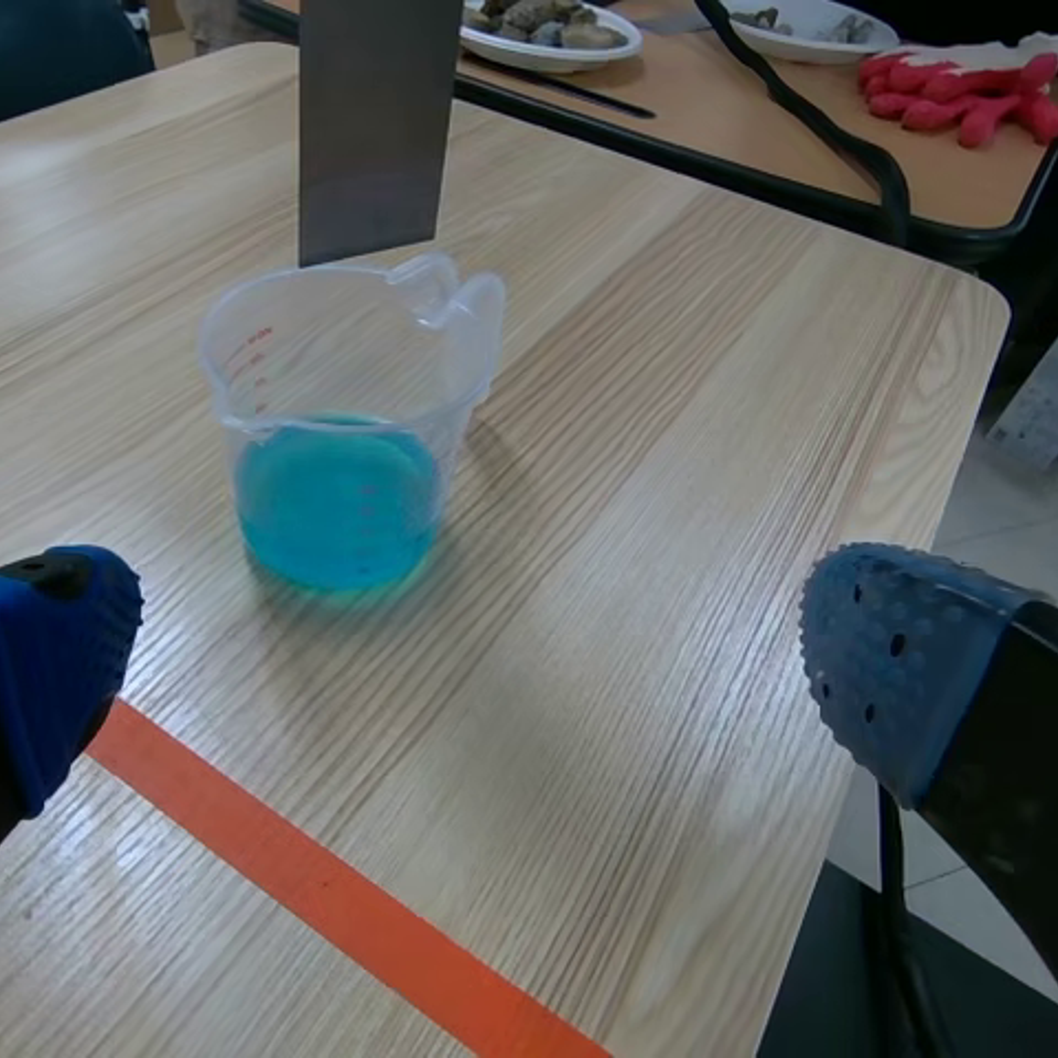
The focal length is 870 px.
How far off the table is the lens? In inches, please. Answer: 9.6 in.
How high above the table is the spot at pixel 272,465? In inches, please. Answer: 2.4 in.
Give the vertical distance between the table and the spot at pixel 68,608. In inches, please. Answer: 6.5 in.
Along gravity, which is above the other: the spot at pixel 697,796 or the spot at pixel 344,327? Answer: The spot at pixel 344,327.
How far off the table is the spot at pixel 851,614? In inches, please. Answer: 6.6 in.
